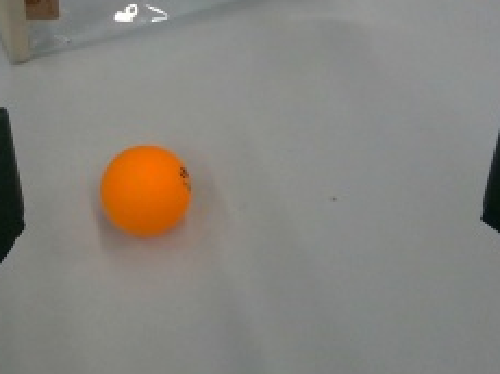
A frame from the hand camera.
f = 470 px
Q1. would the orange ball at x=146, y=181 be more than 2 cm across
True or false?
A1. true

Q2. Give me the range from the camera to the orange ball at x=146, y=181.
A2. Its depth is about 195 mm.

